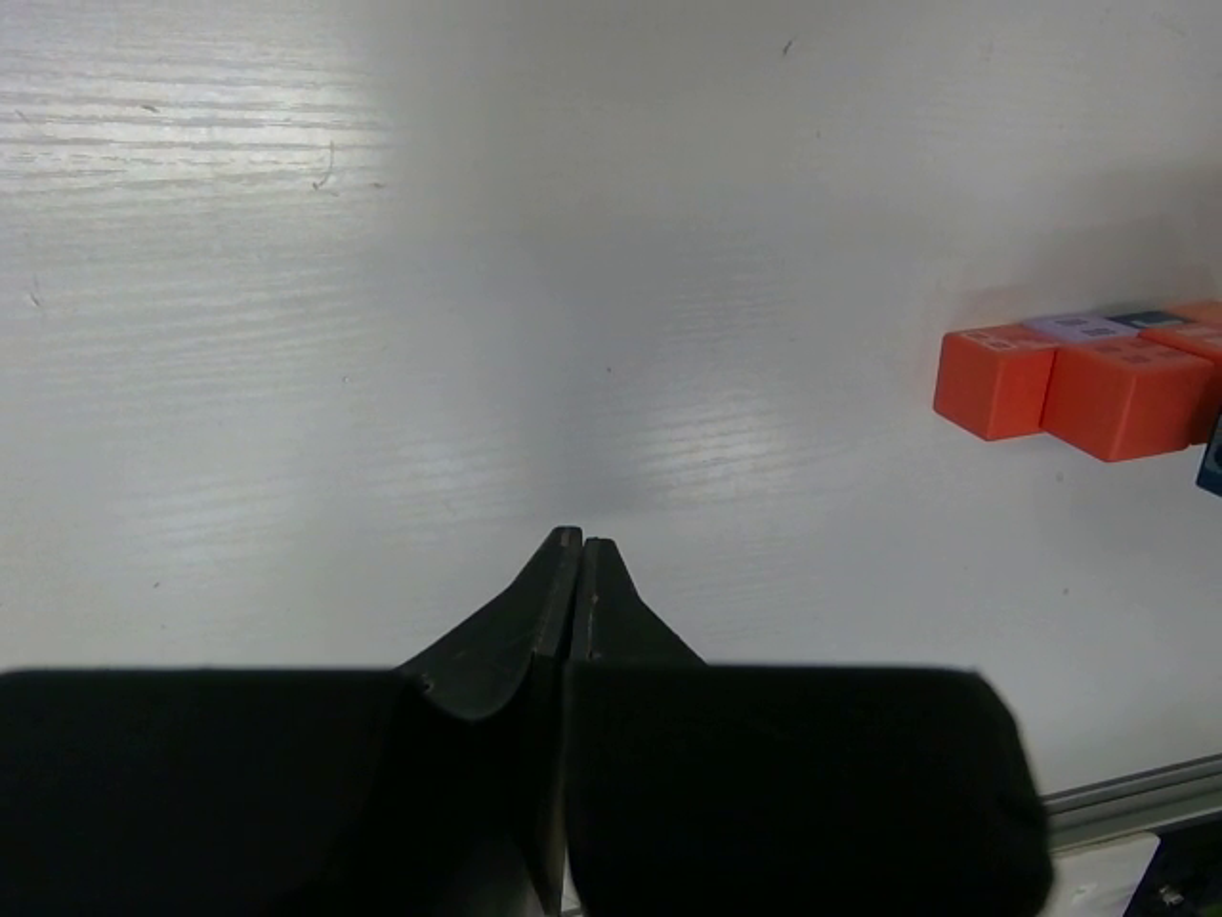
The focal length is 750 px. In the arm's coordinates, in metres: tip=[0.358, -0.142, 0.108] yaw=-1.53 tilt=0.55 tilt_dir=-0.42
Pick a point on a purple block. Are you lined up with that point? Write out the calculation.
Purple block: pixel (1075, 329)
Going straight down, the gripper lands at: (515, 404)
Offset right in the image ≈ 0.191 m
Offset up in the image ≈ 0.017 m
Image right, in the arm's axes = (cos(yaw), sin(yaw)) = (cos(-1.53), sin(-1.53)) = (0.041, -0.999)
Image up, in the arm's axes = (-sin(yaw), cos(yaw)) = (0.999, 0.041)
Move = offset right · image right + offset up · image up = 0.191 · (0.041, -0.999) + 0.017 · (0.999, 0.041) = (0.025, -0.190) m
Goal = tip + move = (0.358, -0.142) + (0.025, -0.190) = (0.383, -0.332) m
Length of the move = √(0.025² + (-0.190)²) = 0.192 m
Lined up (within 0.02 m)? 0.192 ≥ 0.02, so no
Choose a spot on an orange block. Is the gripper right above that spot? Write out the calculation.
Orange block: pixel (1121, 396)
Going straight down, the gripper lands at: (515, 404)
Offset right in the image ≈ 0.169 m
Offset up in the image ≈ 0.007 m
Image right, in the arm's axes = (cos(yaw), sin(yaw)) = (cos(-1.53), sin(-1.53)) = (0.041, -0.999)
Image up, in the arm's axes = (-sin(yaw), cos(yaw)) = (0.999, 0.041)
Move = offset right · image right + offset up · image up = 0.169 · (0.041, -0.999) + 0.007 · (0.999, 0.041) = (0.014, -0.169) m
Goal = tip + move = (0.358, -0.142) + (0.014, -0.169) = (0.372, -0.311) m
Length of the move = √(0.014² + (-0.169)²) = 0.170 m
Lined up (within 0.02 m)? 0.170 ≥ 0.02, so no
